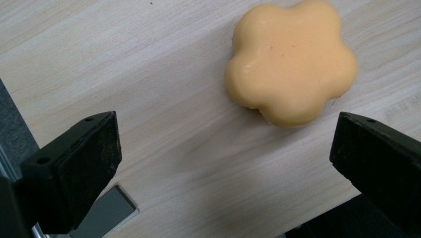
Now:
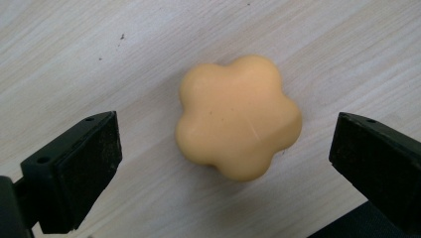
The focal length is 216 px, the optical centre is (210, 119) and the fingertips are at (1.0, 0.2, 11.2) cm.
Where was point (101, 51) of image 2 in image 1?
out of view
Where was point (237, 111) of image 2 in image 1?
[298, 48]
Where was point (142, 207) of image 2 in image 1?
[175, 158]
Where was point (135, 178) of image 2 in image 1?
[171, 127]
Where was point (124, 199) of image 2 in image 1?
[157, 148]
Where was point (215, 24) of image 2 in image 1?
out of view
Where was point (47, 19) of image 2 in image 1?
out of view
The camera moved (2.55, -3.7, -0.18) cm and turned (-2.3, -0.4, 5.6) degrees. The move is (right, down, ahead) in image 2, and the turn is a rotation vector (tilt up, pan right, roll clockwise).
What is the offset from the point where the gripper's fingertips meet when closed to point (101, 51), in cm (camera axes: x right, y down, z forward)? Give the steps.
Same point in image 1: out of view, so can't triangulate
Estimated depth ≈ 13.4 cm
Right of the camera = (x − centre x) × depth / focal length = (101 − 210) × 13.4 / 216 = -6.8 cm
Down from the camera = (y − centre y) × depth / focal length = (51 − 119) × 13.4 / 216 = -4.2 cm
Offset = (right, down, depth) − fingertips = (-6.8, -4.2, 13.4) − (1.0, 0.2, 11.2) = (-7.8, -4.4, 2.2) cm
If I closed now, would that point be between the fingertips? no
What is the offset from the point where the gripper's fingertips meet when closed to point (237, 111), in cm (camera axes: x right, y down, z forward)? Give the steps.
Same point in image 1: (298, 48)
Lens distortion: small
With the camera's turn undone = (298, 48) rotated by (2.3, 0.4, -5.6) degrees = (293, 30)
Shift in y = 30 − 111 = -81 px
Pixels from centre = 30 − 119 = -89 px
Depth = (focal length × move down − pixels from centre × move ahead) / shift = (216 × (-3.7) − (-89) × (-0.18)) / (-81) = (-799.2 − 16.02) / (-81) = -815.22 / (-81) = 10.1 cm
Right of the camera = (x − centre x) × depth / focal length = (237 − 210) × 10.1 / 216 = 1.3 cm
Down from the camera = (y − centre y) × depth / focal length = (111 − 119) × 10.1 / 216 = -0.4 cm
Offset = (right, down, depth) − fingertips = (1.3, -0.4, 10.1) − (1.0, 0.2, 11.2) = (0.3, -0.6, -1.1) cm
If I closed now, would that point be between the fingertips? yes
